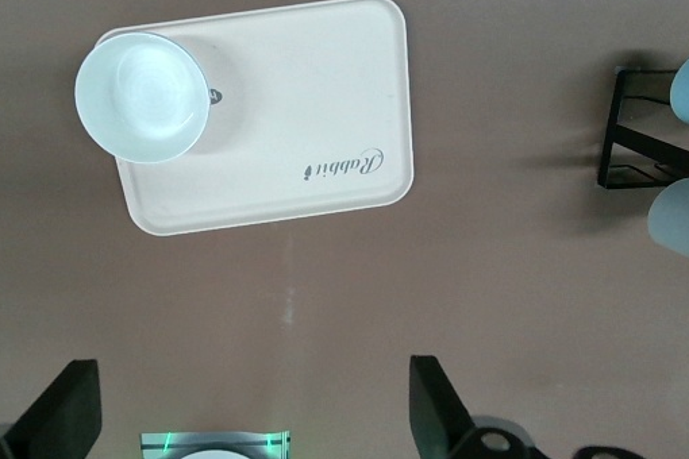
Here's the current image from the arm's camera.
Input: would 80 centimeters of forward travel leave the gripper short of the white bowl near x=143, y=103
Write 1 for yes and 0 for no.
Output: 0
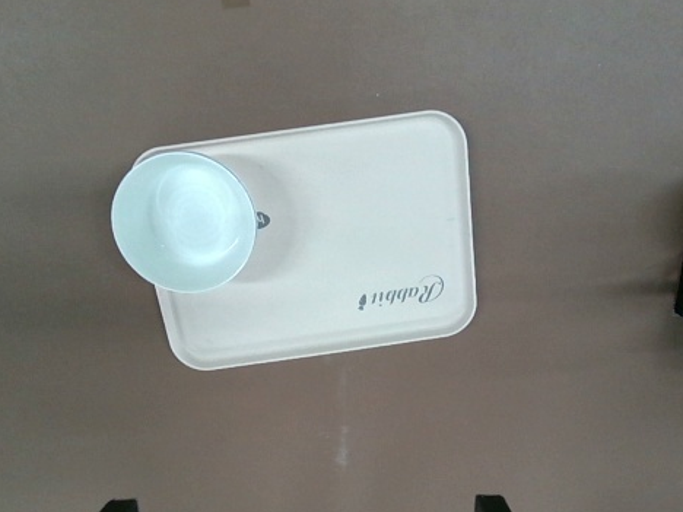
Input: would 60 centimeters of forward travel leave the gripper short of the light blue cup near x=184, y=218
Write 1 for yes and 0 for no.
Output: 0
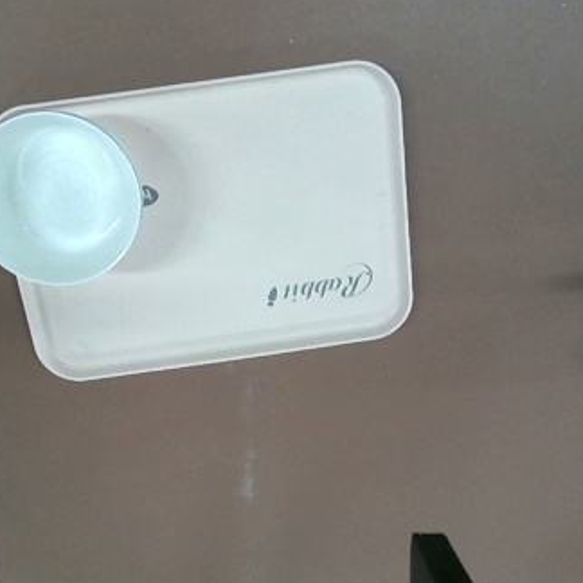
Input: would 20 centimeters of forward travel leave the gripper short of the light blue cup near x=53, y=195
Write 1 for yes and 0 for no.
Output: 1
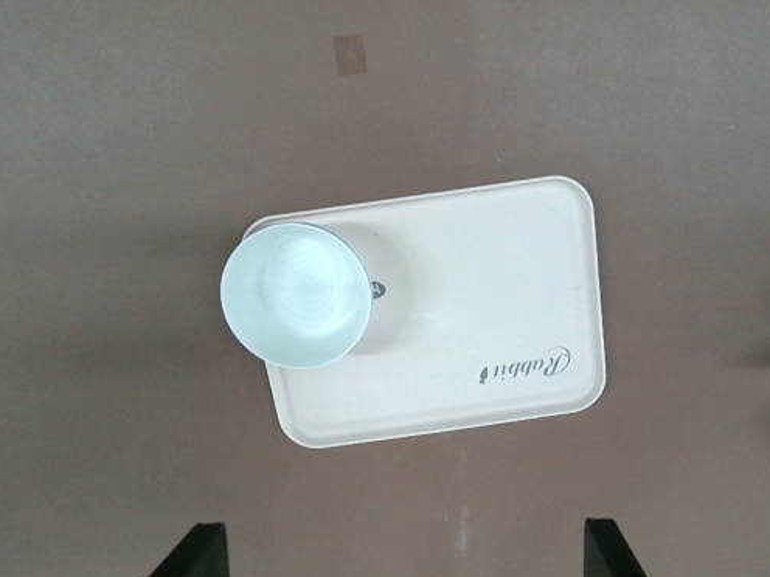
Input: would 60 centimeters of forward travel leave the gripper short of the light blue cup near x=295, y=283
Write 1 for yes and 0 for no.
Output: 0
